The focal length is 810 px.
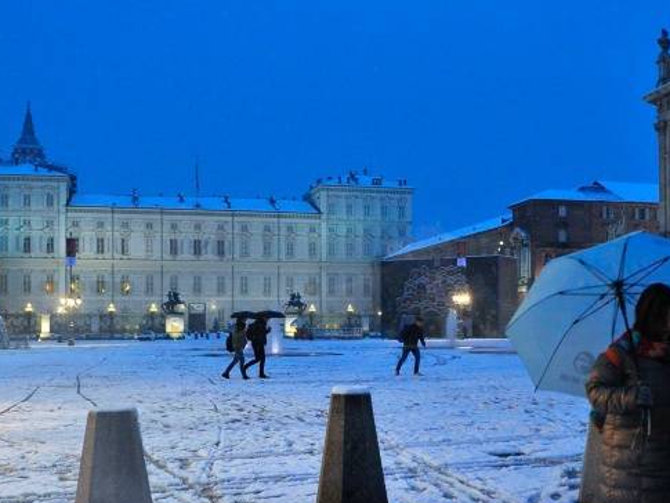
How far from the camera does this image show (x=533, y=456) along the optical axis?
8.41 m

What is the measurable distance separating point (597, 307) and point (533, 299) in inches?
17.7

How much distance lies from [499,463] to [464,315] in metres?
50.9

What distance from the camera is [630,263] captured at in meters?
5.33

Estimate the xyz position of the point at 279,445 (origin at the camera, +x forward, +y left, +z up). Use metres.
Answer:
(9.41, 0.64, -2.28)

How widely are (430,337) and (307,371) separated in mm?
32578

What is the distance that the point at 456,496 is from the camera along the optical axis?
21.6 feet

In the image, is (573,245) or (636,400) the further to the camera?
(573,245)

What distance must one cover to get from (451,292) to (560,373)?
179ft

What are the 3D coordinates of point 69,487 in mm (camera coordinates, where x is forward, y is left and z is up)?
(7305, 2369, -2120)

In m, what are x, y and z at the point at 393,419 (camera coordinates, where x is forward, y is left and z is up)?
(11.65, -0.86, -2.46)

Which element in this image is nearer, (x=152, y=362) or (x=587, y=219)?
(x=152, y=362)

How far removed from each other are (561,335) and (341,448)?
70.3 inches

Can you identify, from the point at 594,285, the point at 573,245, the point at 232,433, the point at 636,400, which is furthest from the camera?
the point at 573,245

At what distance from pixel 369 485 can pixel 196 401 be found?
931 cm

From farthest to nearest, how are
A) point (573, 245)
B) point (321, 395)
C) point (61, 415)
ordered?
point (573, 245) → point (321, 395) → point (61, 415)

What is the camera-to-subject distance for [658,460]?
377cm

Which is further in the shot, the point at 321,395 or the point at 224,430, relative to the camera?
the point at 321,395

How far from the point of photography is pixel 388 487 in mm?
7021

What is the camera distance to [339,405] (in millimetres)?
5882

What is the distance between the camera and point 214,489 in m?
7.04

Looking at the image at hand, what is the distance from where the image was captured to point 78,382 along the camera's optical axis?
19931 millimetres

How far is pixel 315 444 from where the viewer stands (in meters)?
9.41
